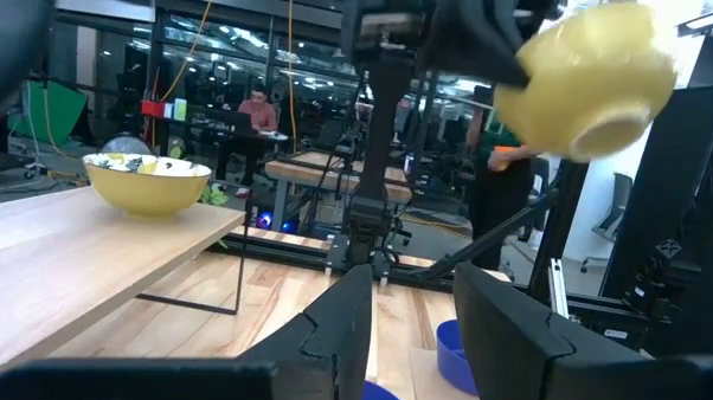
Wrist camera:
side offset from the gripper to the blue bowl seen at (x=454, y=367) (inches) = 3.1 to the right
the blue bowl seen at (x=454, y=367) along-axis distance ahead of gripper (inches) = 11.4
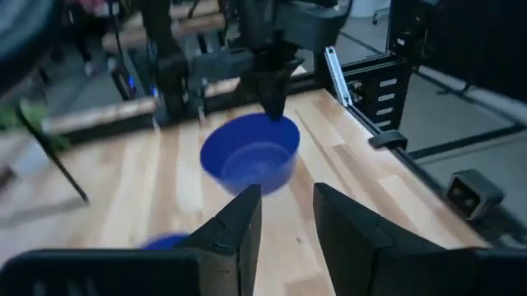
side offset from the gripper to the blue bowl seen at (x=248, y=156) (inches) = 1.3 to the left
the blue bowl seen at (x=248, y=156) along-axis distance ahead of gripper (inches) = 9.4
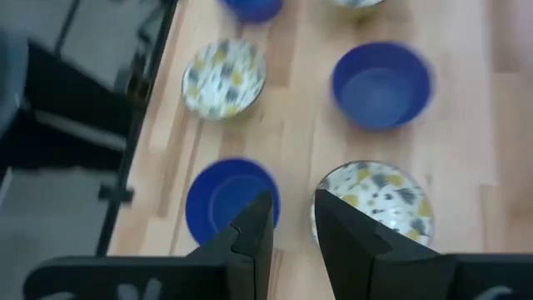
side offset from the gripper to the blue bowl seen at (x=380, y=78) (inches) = 5.6 to the right
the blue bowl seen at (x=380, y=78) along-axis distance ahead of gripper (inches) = 11.1
